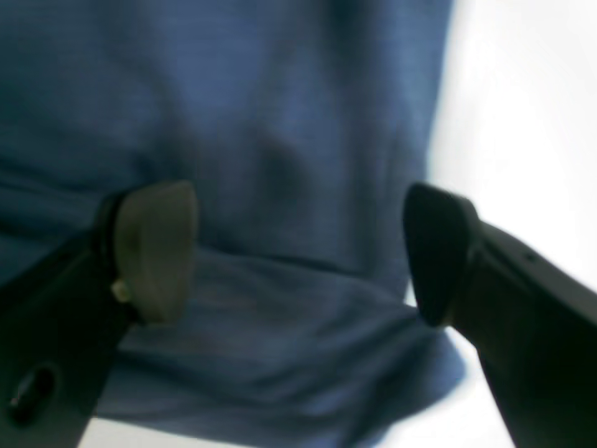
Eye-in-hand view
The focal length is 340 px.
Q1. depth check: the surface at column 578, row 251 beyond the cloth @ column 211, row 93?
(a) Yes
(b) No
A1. (a)

